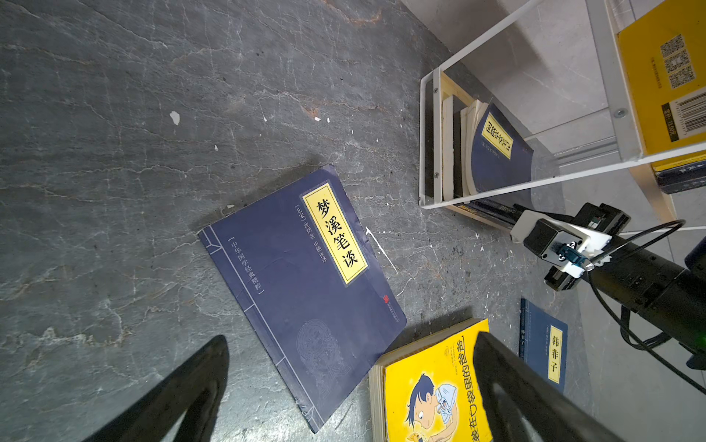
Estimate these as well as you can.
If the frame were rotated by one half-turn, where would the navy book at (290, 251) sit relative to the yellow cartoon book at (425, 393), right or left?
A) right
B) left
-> A
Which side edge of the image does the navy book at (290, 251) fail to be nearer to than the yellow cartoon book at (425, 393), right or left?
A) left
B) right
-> B
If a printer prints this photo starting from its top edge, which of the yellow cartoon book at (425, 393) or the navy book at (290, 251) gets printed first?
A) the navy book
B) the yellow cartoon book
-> A
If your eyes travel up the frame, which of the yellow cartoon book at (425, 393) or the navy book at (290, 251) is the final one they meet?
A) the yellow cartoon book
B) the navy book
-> B
